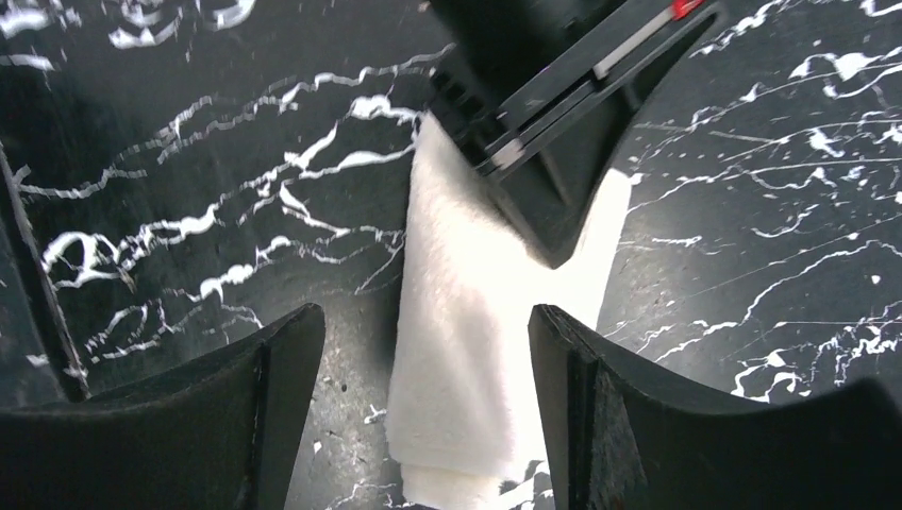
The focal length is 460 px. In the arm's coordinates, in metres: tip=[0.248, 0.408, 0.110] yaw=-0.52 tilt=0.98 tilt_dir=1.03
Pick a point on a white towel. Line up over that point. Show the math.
White towel: at (462, 420)
Spot straight below the gripper: (426, 311)
Offset right in the picture ≈ 0.015 m
Offset up in the picture ≈ -0.044 m
Picture right, in the arm's axes = (cos(yaw), sin(yaw)) = (cos(-0.52), sin(-0.52)) = (0.868, -0.497)
Picture up, in the arm's axes = (-sin(yaw), cos(yaw)) = (0.497, 0.868)
Move = offset right * picture right + offset up * picture up = 0.015 * (0.868, -0.497) + (-0.044) * (0.497, 0.868) = (-0.009, -0.046) m
New position = tip + move = (0.248, 0.408) + (-0.009, -0.046) = (0.239, 0.362) m
Distance to move = sqrt((-0.009)^2 + (-0.046)^2) = 0.047 m
Lined up before the move (within 0.02 m)? 0.047 >= 0.02, so no
